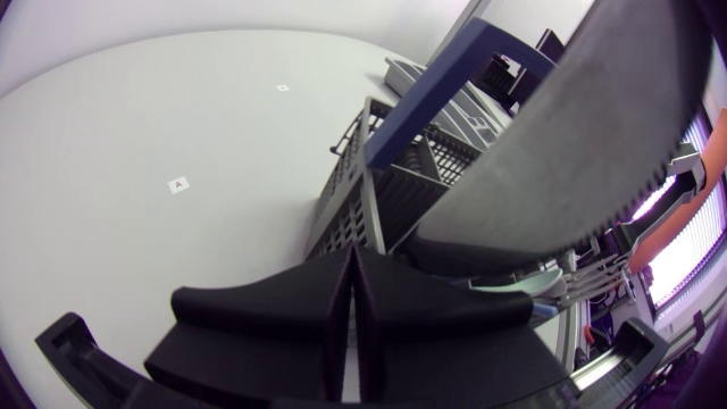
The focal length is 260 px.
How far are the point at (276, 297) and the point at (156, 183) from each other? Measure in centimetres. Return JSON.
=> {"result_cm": 21.2}
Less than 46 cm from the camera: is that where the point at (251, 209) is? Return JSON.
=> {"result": true}
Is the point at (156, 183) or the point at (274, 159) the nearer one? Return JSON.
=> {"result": "point at (156, 183)"}
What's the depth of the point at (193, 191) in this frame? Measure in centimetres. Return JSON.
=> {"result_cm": 19.9}
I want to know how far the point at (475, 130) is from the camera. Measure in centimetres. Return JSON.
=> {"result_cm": 50.8}
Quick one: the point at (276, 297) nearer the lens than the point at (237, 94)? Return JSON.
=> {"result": true}
